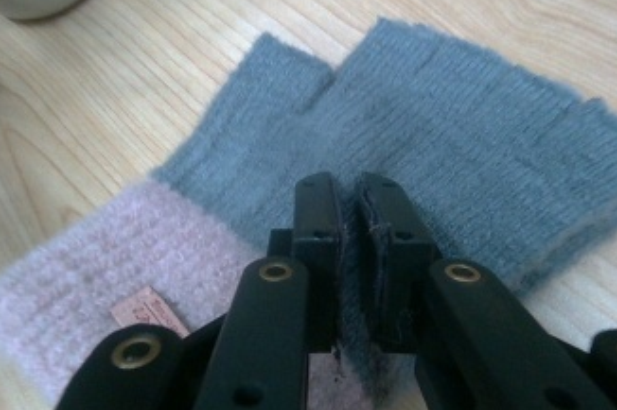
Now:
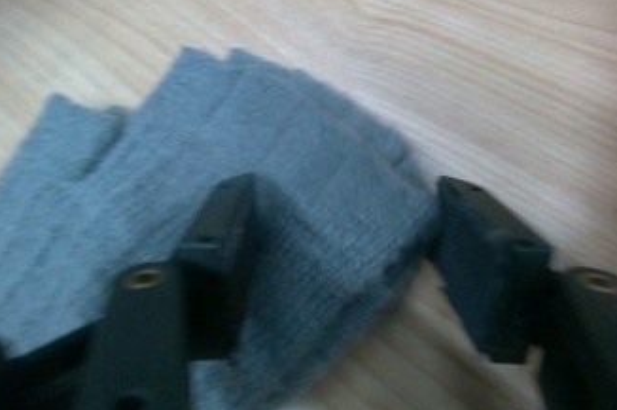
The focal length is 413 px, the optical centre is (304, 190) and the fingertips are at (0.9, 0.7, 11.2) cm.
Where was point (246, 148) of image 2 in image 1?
[456, 101]
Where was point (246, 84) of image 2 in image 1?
[450, 50]
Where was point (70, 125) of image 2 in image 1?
[287, 64]
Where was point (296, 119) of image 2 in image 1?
[506, 80]
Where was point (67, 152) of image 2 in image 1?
[288, 87]
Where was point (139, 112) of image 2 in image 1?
[347, 63]
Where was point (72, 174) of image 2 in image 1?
[296, 109]
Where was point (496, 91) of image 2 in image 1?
out of view
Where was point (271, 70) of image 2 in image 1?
[468, 42]
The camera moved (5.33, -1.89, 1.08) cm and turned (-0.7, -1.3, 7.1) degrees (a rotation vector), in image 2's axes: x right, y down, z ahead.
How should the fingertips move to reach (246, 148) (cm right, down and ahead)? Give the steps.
Same point in image 1: (456, 101)
Lens distortion: small
Without the rotation = (456, 101) rotated by (0.7, 1.3, -7.1) degrees = (455, 76)
Shift in x = 455 - 246 = 209 px
Pixels from centre = 455 - 304 = 151 px
Depth = (focal length * move right - pixels from centre * move ahead) / shift = (413 * 5.33 - 151 * 1.08) / 209 = (2201.29 - 163.08) / 209 = 2038.21 / 209 = 9.8 cm
Right of the camera = (x - centre x) * depth / focal length = (246 - 304) * 9.8 / 413 = -1.4 cm
Down from the camera = (y - centre y) * depth / focal length = (148 - 190) * 9.8 / 413 = -1.0 cm
From the fingertips = (right, down, depth) - fingertips = (-1.4, -1.0, 9.8) - (0.9, 0.7, 11.2) = (-2.3, -1.7, -1.4) cm
Between the fingers? no
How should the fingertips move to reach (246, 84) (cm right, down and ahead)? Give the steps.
Same point in image 1: (450, 50)
Lens distortion: small
Without the rotation = (450, 50) rotated by (0.7, 1.3, -7.1) degrees = (442, 25)
Shift in x = 442 - 246 = 196 px
Pixels from centre = 442 - 304 = 138 px
Depth = (focal length * move right - pixels from centre * move ahead) / shift = (413 * 5.33 - 138 * 1.08) / 196 = (2201.29 - 149.04) / 196 = 2052.25 / 196 = 10.5 cm
Right of the camera = (x - centre x) * depth / focal length = (246 - 304) * 10.5 / 413 = -1.5 cm
Down from the camera = (y - centre y) * depth / focal length = (84 - 190) * 10.5 / 413 = -2.7 cm
From the fingertips = (right, down, depth) - fingertips = (-1.5, -2.7, 10.5) - (0.9, 0.7, 11.2) = (-2.4, -3.4, -0.7) cm
Between the fingers? no
